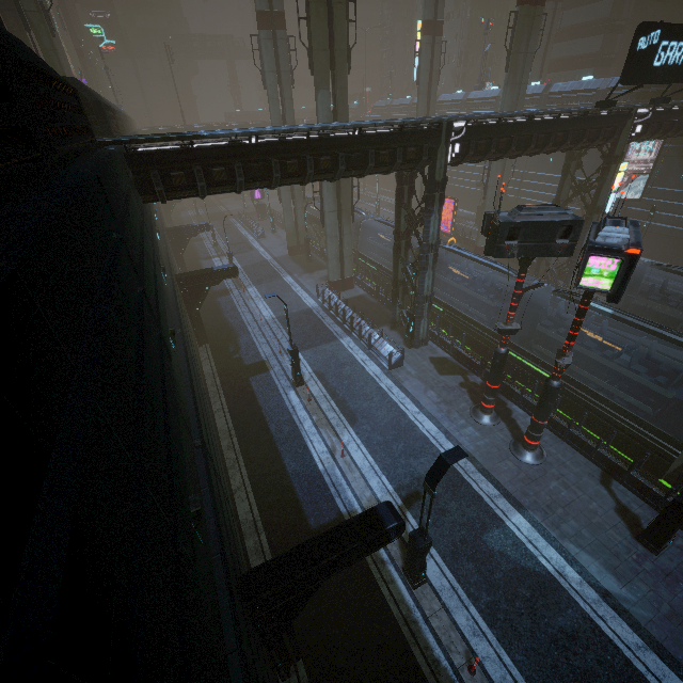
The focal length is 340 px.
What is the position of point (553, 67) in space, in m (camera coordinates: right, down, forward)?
(28.38, -36.67, 45.75)

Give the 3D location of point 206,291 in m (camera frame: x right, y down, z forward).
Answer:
(-8.42, -3.09, 21.30)

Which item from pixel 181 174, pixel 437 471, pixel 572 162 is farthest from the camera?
pixel 572 162

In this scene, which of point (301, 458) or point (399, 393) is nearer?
point (301, 458)

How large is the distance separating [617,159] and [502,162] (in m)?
9.58

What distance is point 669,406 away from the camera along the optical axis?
45.5ft

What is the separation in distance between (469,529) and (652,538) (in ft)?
18.6

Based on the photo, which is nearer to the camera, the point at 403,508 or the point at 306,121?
the point at 403,508

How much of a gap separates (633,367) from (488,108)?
41.9 metres

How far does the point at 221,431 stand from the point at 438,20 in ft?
131

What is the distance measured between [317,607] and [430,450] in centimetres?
730

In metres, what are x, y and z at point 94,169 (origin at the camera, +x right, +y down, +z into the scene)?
(-3.84, -2.68, 5.31)

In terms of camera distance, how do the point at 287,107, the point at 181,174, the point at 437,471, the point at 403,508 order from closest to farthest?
1. the point at 437,471
2. the point at 181,174
3. the point at 403,508
4. the point at 287,107

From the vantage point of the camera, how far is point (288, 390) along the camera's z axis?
1872cm

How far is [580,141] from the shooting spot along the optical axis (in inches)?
732

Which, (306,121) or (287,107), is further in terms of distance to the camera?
(306,121)

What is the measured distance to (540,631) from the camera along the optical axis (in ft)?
31.8

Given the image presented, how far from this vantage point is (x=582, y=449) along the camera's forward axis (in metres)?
14.4

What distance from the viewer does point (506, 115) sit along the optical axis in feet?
47.8

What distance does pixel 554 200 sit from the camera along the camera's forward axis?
24422 mm

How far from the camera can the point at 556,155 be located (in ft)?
119

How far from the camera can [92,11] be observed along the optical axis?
6769 cm

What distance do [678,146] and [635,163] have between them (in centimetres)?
308
